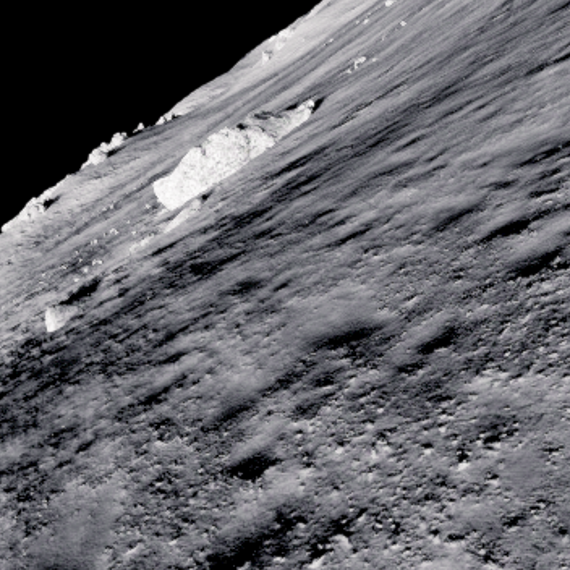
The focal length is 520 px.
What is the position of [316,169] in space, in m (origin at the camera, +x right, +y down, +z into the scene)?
(0.92, -3.63, 15.78)

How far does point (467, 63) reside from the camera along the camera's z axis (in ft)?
49.8

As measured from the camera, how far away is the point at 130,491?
6.57 meters

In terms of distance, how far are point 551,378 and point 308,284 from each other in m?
4.73

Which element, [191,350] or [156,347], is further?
[156,347]

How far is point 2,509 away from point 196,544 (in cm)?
474

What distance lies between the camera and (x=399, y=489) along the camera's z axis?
4.37m

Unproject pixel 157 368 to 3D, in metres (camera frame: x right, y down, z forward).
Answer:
(-2.33, 1.45, 9.43)

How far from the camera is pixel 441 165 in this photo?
9.70 m

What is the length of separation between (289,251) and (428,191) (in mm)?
3035

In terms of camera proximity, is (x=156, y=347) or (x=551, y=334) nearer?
(x=551, y=334)

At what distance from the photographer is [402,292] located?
6841 mm

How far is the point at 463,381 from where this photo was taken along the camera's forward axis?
4.91 m

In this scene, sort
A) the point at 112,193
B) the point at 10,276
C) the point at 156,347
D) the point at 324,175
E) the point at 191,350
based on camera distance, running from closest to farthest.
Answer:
the point at 191,350
the point at 156,347
the point at 324,175
the point at 10,276
the point at 112,193

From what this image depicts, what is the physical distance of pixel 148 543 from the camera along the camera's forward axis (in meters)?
5.56

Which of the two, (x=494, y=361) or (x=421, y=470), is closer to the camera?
(x=421, y=470)

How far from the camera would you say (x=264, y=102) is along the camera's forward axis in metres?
50.7

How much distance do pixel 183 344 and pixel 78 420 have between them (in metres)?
2.31

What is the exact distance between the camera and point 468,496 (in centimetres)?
398

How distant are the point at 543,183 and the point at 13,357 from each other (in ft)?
61.9

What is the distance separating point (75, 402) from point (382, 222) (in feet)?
22.7

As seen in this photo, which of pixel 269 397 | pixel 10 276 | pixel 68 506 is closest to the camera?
pixel 269 397

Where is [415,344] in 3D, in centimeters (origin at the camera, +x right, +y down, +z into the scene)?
(135, 58, 579)
